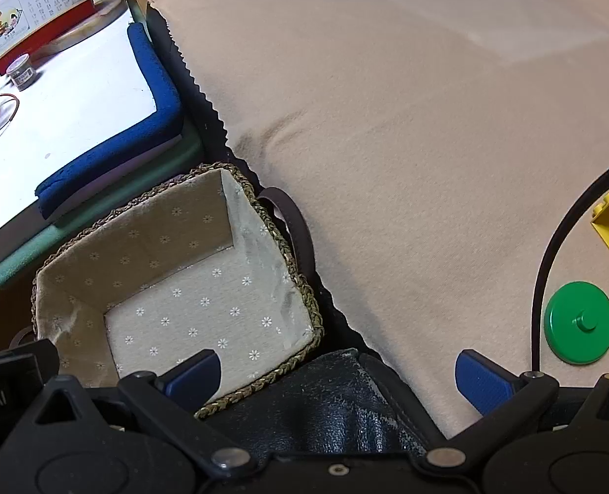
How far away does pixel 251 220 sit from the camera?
0.29m

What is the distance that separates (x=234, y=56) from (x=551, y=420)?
0.38 metres

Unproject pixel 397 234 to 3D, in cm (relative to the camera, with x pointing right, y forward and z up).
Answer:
(5.6, 21.7, 0.8)

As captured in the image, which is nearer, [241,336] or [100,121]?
[241,336]

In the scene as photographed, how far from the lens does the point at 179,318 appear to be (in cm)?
34.0

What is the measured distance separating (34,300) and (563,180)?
441 mm

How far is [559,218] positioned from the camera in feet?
0.63

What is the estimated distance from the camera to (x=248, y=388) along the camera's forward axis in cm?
22.5

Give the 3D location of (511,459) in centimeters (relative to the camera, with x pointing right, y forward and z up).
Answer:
(3.5, 4.7, -3.6)

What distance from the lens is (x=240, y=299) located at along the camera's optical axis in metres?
0.34

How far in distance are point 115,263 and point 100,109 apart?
256 millimetres

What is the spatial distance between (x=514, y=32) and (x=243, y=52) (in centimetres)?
28.9

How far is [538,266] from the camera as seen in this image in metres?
0.18

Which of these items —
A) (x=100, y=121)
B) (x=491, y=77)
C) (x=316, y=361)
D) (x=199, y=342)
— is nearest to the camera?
(x=316, y=361)

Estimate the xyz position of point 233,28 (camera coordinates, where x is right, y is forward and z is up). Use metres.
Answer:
(-0.084, 0.355, 0.246)

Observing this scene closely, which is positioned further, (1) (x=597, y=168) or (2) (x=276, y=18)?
(2) (x=276, y=18)

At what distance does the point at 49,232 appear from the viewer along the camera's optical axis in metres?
0.39

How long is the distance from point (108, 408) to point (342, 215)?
0.612ft

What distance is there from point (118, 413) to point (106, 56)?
656 mm

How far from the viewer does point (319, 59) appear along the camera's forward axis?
0.963 ft

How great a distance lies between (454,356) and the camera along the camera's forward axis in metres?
0.19

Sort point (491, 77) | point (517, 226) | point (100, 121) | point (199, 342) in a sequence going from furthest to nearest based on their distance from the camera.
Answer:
point (100, 121), point (199, 342), point (491, 77), point (517, 226)
